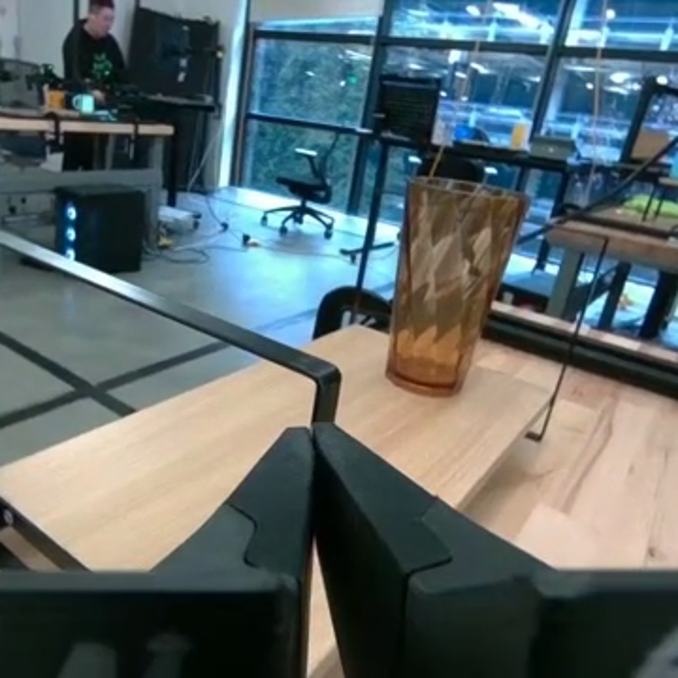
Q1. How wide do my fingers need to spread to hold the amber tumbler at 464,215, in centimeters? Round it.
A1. 7 centimeters

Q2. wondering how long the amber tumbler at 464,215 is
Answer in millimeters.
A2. 160 millimeters

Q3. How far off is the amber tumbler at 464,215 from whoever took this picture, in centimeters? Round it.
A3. 43 centimeters

